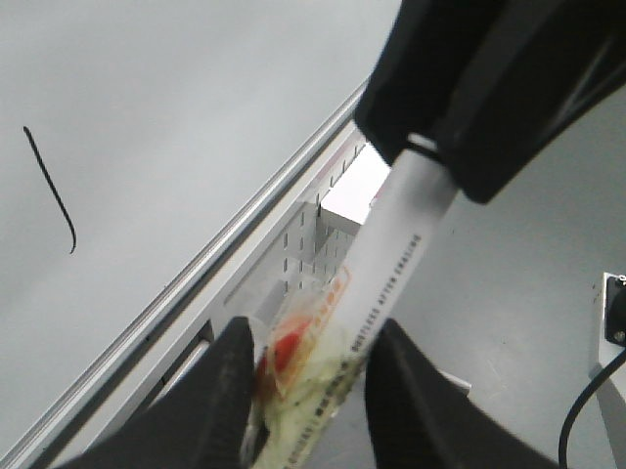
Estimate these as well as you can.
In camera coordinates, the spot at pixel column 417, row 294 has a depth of 134 centimeters.
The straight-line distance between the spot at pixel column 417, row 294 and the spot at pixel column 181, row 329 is 105 centimeters.
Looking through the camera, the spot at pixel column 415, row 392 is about 8 centimeters away.
